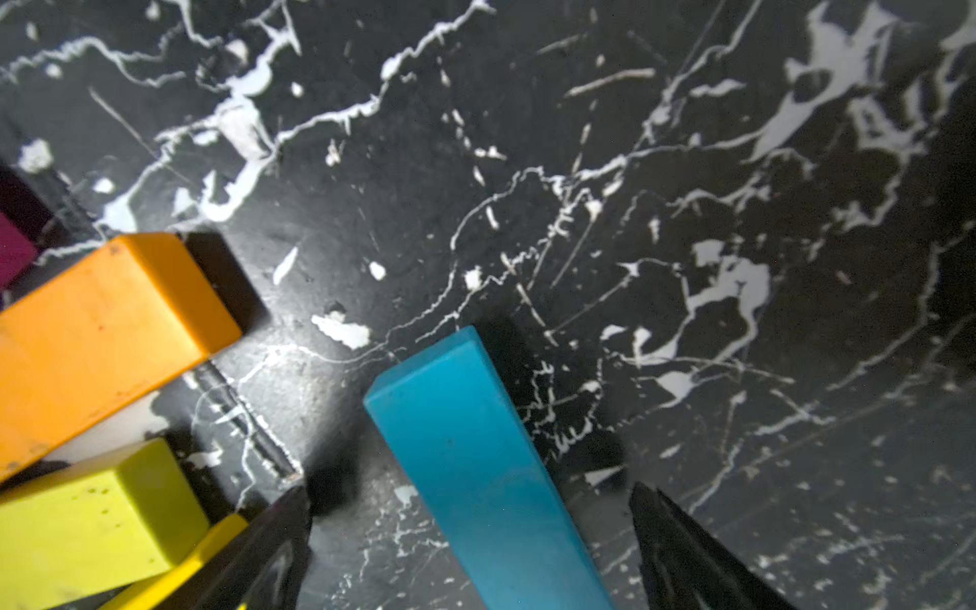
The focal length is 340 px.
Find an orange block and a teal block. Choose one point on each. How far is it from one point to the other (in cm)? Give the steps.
Orange block: pixel (104, 338), depth ≈ 7.4 cm
Teal block: pixel (475, 465), depth ≈ 8.1 cm
Difference in the image plane ≈ 8.5 cm
Depth difference = 8.1 - 7.4 = 0.7 cm
Total distance = √(difference in the image plane² + depth difference²) = √(8.5² + 0.7²) = 8.5 cm
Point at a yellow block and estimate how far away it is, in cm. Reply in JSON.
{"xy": [89, 521], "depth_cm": 8.2}
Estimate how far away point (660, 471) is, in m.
0.10
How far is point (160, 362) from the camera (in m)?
0.07
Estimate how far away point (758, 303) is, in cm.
9.1
